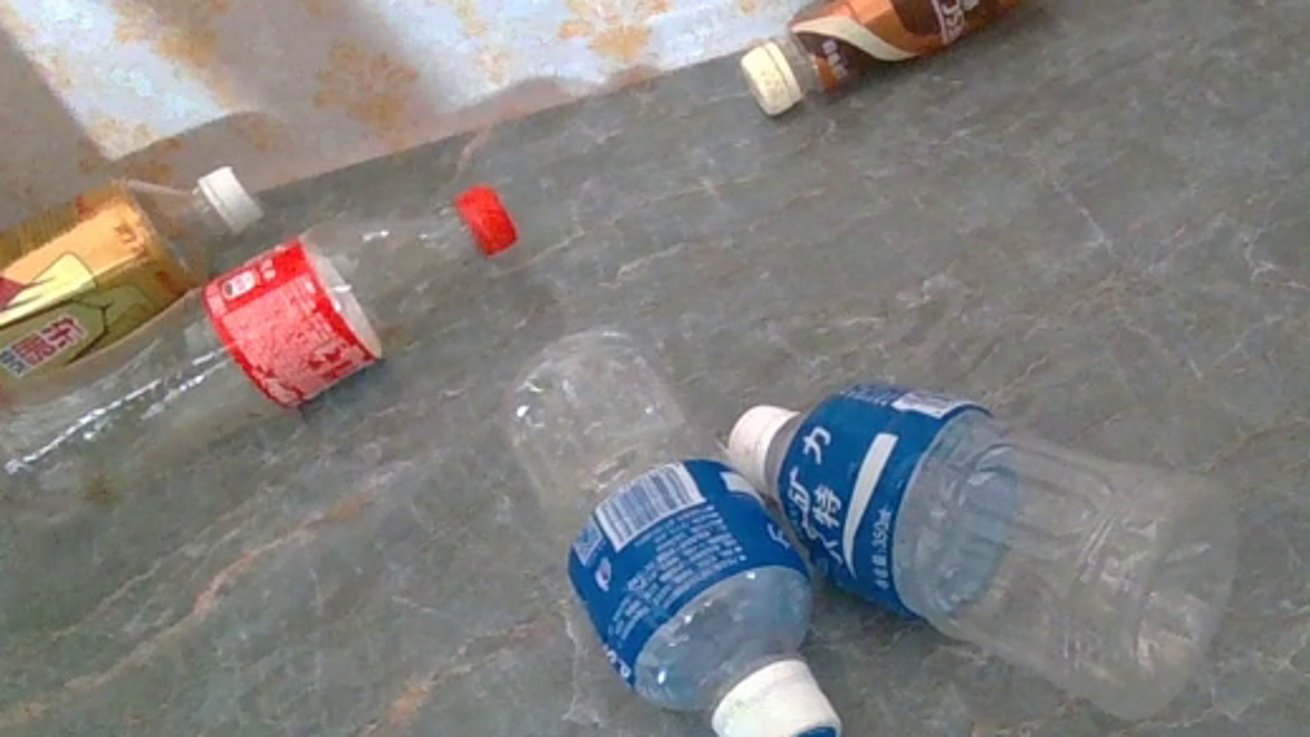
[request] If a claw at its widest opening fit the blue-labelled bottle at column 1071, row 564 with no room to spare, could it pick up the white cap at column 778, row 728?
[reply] yes
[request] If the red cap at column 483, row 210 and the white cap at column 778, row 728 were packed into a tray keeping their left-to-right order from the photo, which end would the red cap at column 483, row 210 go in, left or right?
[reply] left
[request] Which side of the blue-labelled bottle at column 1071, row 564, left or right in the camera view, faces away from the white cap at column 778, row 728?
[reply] right
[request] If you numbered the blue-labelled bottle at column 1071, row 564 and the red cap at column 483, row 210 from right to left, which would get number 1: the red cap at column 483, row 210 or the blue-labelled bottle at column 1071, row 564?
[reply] the blue-labelled bottle
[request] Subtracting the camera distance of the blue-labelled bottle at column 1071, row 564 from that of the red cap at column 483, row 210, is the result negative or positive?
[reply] positive
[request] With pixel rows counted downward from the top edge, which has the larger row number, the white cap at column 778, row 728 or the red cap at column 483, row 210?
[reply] the white cap
